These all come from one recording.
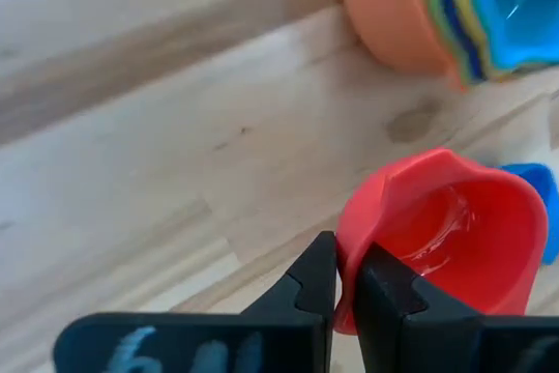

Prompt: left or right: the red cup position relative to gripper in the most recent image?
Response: right

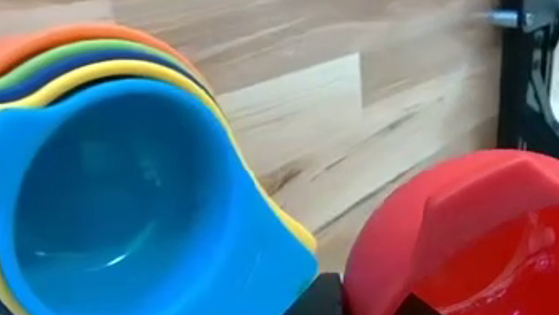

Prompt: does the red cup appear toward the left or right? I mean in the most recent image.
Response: right

